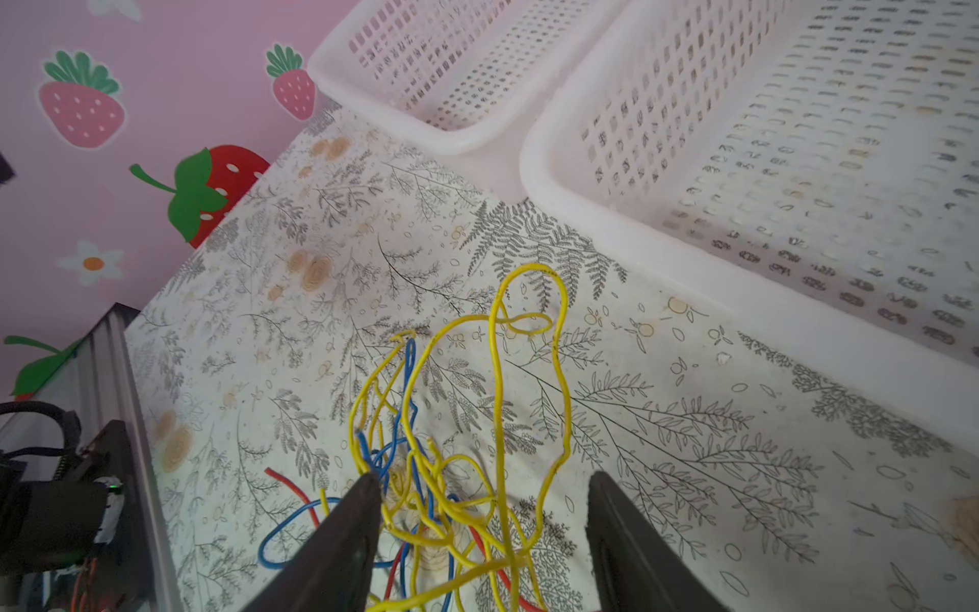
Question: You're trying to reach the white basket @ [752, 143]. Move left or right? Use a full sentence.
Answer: The side of the gripper that the white basket @ [752, 143] is on is the right.

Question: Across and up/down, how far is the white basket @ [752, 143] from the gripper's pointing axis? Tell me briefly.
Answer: Move 18.3 cm right and 7.1 cm up.

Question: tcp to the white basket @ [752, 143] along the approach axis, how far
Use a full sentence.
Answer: Only counting the approach direction, the white basket @ [752, 143] is forward of the fingertip plane by 18.5 cm.

